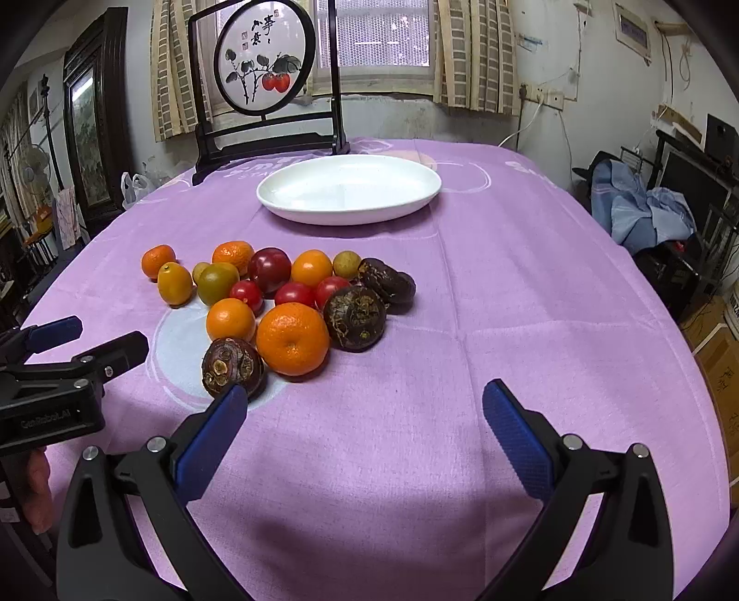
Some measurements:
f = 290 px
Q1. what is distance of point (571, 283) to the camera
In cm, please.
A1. 22.4 cm

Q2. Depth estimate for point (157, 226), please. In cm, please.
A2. 36.6 cm

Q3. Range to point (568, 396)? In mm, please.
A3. 142 mm

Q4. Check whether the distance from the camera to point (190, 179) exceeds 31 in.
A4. no

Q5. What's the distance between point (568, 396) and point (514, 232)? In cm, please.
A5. 21.4 cm

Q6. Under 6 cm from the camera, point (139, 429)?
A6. no

